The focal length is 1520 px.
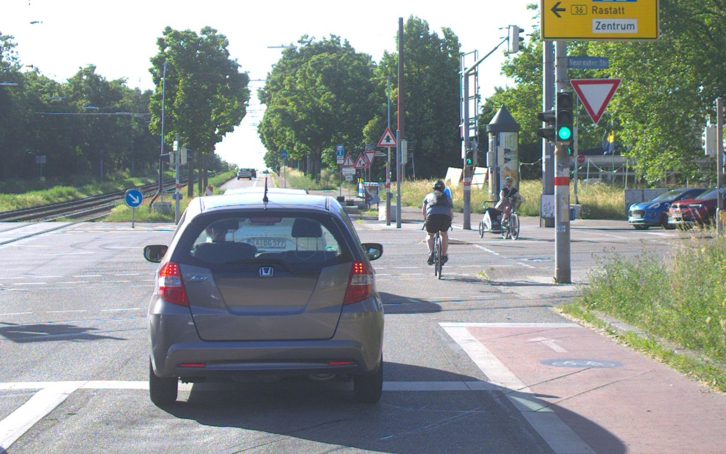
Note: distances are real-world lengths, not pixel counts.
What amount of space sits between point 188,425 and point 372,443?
5.09 feet

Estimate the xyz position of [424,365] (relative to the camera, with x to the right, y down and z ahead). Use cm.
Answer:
(55, 123, 1358)

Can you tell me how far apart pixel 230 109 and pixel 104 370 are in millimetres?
66796

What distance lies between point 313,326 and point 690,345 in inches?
215

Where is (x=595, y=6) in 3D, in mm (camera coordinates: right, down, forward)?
(3798, -3567, 24803)

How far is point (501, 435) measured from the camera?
9.80 meters

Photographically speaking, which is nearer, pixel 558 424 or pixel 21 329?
pixel 558 424

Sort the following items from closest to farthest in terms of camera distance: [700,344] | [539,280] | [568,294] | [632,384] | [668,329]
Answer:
[632,384] → [700,344] → [668,329] → [568,294] → [539,280]

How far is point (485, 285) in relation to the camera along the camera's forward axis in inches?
998

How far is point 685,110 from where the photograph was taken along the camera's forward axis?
238 feet

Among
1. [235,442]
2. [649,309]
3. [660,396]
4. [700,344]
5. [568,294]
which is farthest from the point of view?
[568,294]

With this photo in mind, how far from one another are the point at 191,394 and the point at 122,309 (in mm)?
9724

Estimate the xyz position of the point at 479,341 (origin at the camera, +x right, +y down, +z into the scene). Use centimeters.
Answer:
(120, 118, 1570)

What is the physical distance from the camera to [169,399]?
10330 millimetres

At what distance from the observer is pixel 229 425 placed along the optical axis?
33.7ft

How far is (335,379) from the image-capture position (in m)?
10.1

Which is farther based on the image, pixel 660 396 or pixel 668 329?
pixel 668 329

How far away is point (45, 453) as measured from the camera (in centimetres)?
896

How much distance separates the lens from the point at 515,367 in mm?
13571

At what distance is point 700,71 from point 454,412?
2512 inches

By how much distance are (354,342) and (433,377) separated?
2881 mm

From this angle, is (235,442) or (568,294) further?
(568,294)

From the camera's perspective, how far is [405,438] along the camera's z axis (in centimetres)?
969
